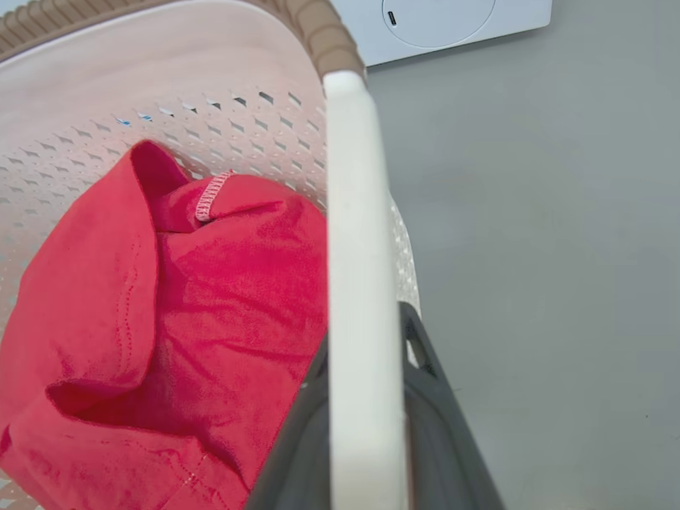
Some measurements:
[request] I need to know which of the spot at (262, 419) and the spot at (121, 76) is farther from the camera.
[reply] the spot at (262, 419)
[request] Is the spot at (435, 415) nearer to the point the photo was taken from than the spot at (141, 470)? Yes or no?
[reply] yes
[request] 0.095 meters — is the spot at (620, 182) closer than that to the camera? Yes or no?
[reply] no
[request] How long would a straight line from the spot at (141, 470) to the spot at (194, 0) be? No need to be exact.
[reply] 0.17 meters
